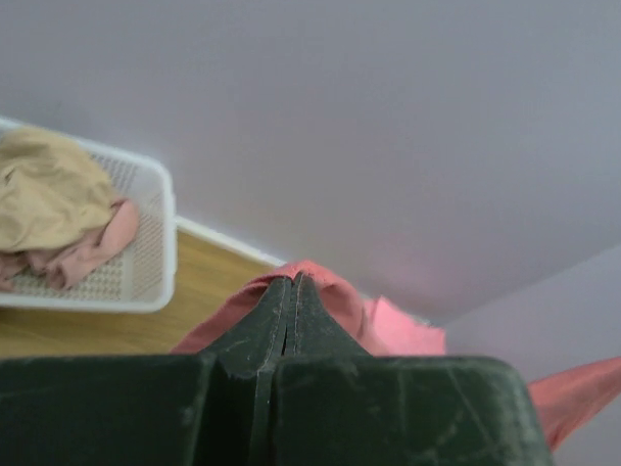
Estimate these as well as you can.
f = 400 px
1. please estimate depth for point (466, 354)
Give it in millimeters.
993 millimeters
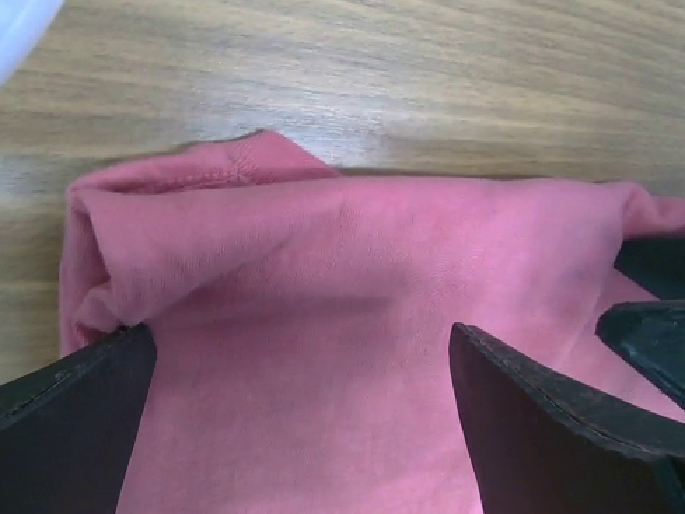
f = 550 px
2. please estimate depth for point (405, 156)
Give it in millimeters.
191 millimeters
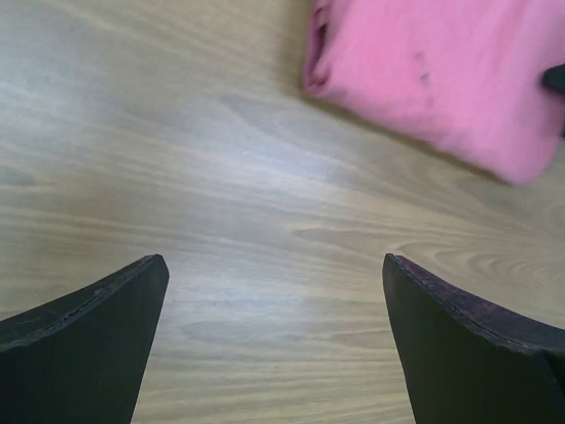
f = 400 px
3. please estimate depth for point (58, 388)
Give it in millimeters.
82 millimeters
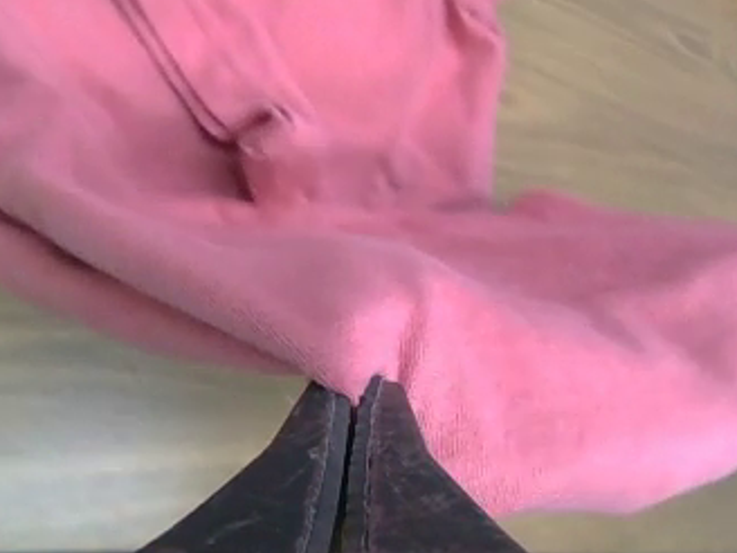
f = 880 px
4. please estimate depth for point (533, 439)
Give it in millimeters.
169 millimeters
